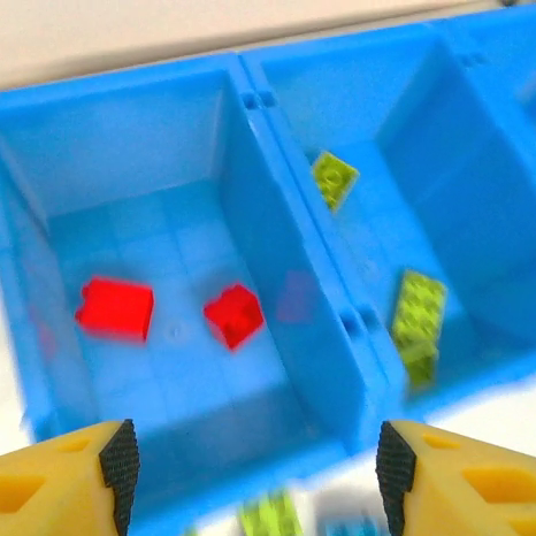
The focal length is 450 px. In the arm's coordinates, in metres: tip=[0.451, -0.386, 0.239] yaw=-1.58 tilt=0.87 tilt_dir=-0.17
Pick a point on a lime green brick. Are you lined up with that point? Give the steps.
Lime green brick: pixel (269, 522)
Where the gripper would land if it went straight down: (195, 462)
Error right in the picture: about 0.043 m
Error up in the picture: about -0.034 m
Picture right, in the arm's axes = (cos(yaw), sin(yaw)) = (cos(-1.58), sin(-1.58)) = (-0.009, -1.000)
Picture up, in the arm's axes = (-sin(yaw), cos(yaw)) = (1.000, -0.009)
Move = error right * picture right + error up * picture up = 0.043 * (-0.009, -1.000) + (-0.034) * (1.000, -0.009) = (-0.034, -0.043) m
Target = tip + move = (0.451, -0.386) + (-0.034, -0.043) = (0.417, -0.429) m
Length of the move = sqrt((-0.034)^2 + (-0.043)^2) = 0.055 m
Lined up (within 0.02 m)? 0.055 >= 0.02, so no
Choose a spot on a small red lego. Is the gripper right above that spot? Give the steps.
Small red lego: pixel (234, 315)
Where the gripper would land if it went straight down: (195, 462)
Error right in the picture: about 0.019 m
Error up in the picture: about 0.086 m
Picture right, in the arm's axes = (cos(yaw), sin(yaw)) = (cos(-1.58), sin(-1.58)) = (-0.009, -1.000)
Picture up, in the arm's axes = (-sin(yaw), cos(yaw)) = (1.000, -0.009)
Move = error right * picture right + error up * picture up = 0.019 * (-0.009, -1.000) + 0.086 * (1.000, -0.009) = (0.086, -0.020) m
Target = tip + move = (0.451, -0.386) + (0.086, -0.020) = (0.537, -0.406) m
Length of the move = sqrt(0.086^2 + (-0.020)^2) = 0.088 m
Lined up (within 0.02 m)? 0.088 >= 0.02, so no
